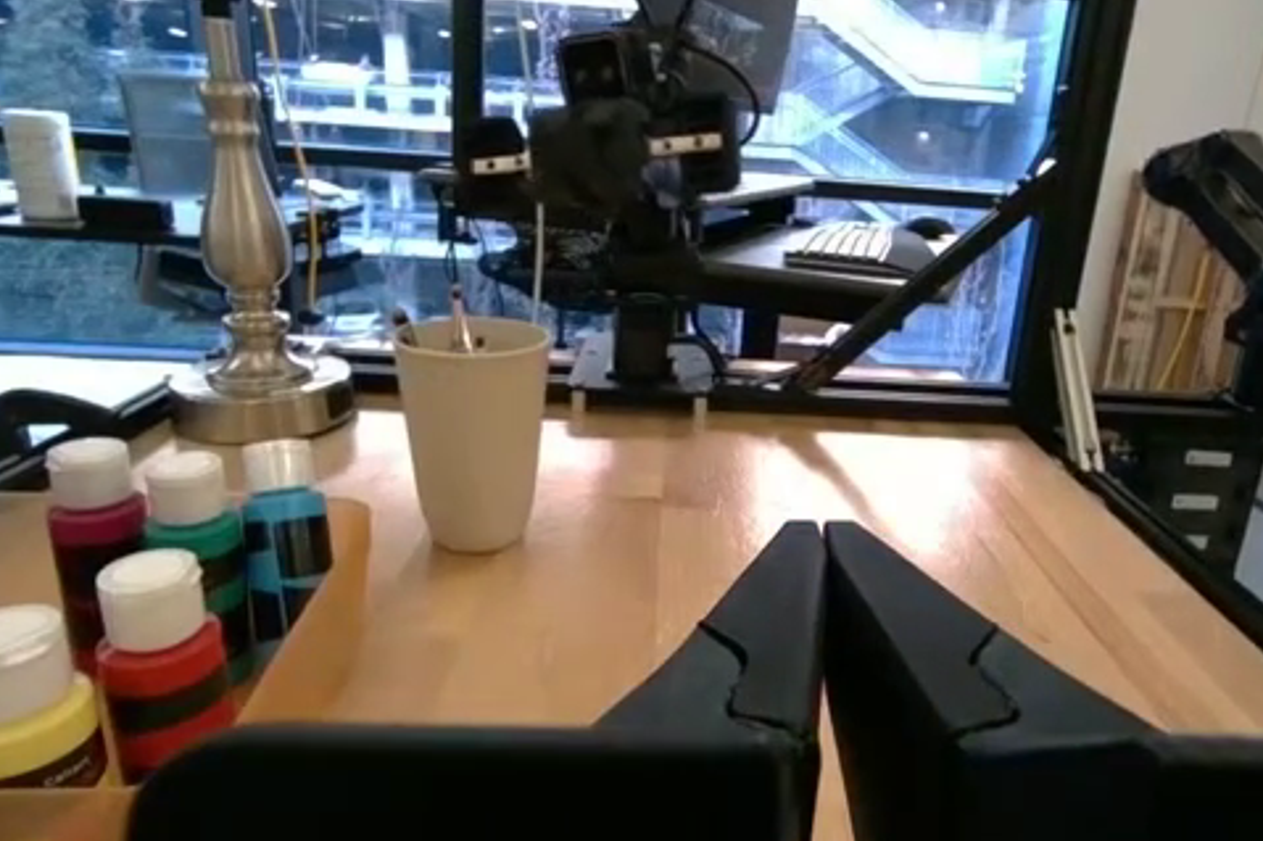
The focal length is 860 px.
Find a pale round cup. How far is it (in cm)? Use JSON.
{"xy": [473, 396], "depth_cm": 45.1}
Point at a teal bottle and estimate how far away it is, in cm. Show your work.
Pixel: (191, 515)
Edges: (168, 457), (246, 679)
Apparent size = √((246 - 168)² + (679 - 457)²) = 235 px
Real size ≈ 9.8 cm
Distance = focal length × real size / apparent size = 860 × 9.8 / 235 = 35.9 cm
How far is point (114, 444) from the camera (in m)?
0.354
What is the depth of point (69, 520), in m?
0.342
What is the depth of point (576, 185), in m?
0.521
